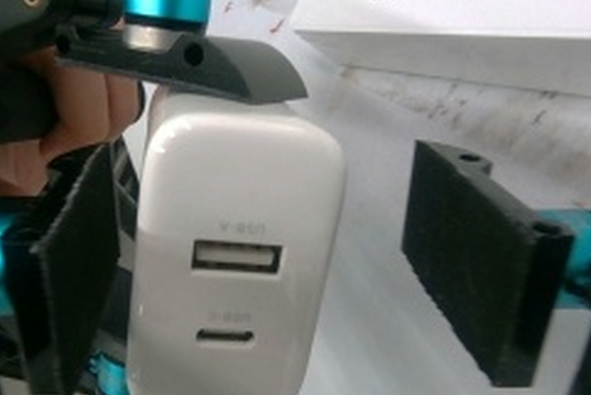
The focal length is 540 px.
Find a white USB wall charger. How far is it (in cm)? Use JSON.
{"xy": [241, 202], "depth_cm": 6.4}
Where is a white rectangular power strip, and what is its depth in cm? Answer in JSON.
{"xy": [579, 6], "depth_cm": 11.7}
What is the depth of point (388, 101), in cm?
20.4
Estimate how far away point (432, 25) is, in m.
0.155
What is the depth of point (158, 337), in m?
0.069
